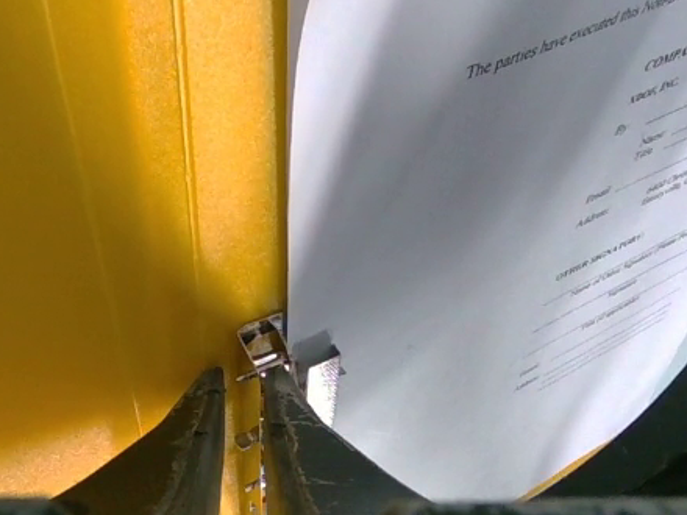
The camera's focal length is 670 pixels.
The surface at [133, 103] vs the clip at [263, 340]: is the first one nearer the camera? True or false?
true
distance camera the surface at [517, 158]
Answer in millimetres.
Depth: 152mm.
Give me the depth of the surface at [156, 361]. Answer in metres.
It's 0.122m away.
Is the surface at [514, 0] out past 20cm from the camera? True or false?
false
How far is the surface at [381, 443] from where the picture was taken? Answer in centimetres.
Its depth is about 20.7cm.
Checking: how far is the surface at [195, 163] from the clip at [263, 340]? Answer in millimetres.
Best guess: 49mm.
